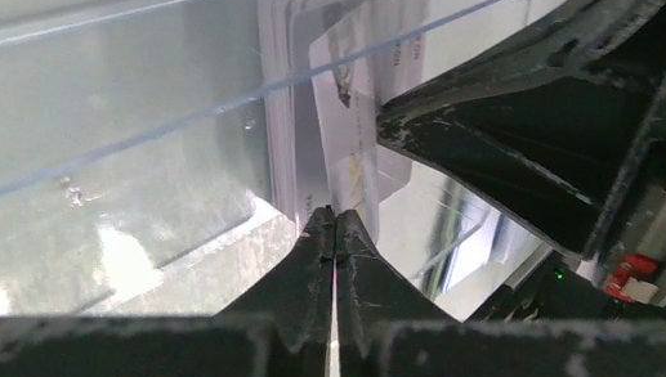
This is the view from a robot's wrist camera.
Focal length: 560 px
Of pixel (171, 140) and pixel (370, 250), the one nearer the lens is pixel (370, 250).
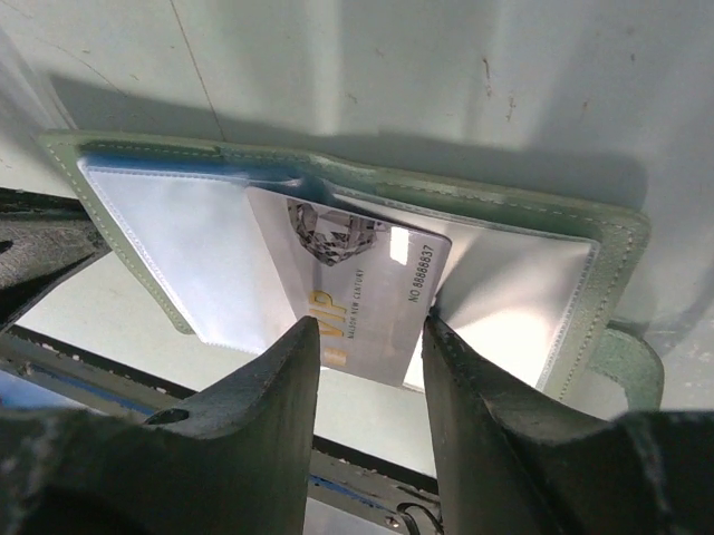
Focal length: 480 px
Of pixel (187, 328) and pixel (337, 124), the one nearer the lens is pixel (337, 124).
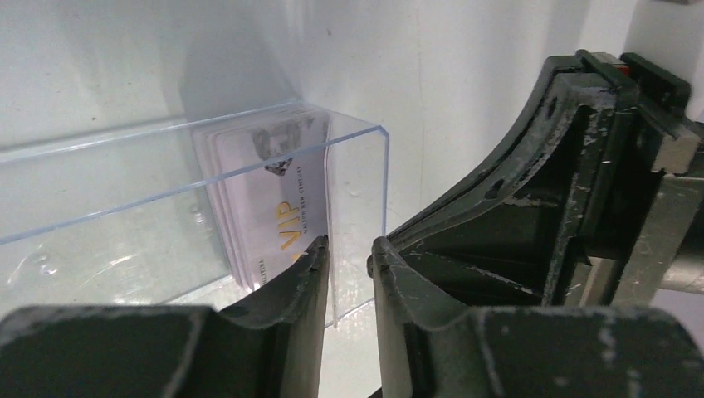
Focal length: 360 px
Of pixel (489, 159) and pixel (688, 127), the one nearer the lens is pixel (688, 127).
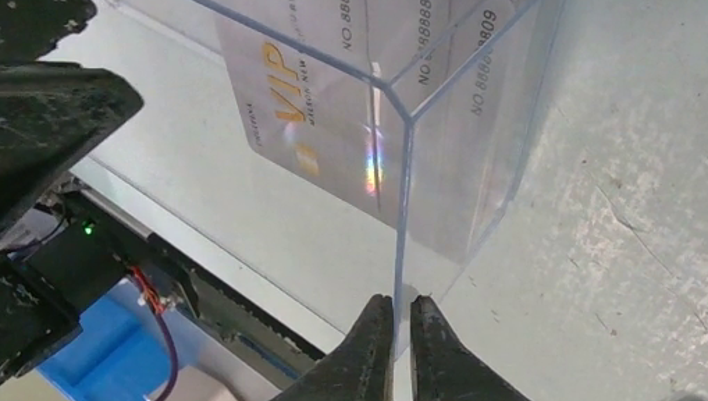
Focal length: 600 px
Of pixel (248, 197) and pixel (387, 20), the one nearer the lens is pixel (387, 20).
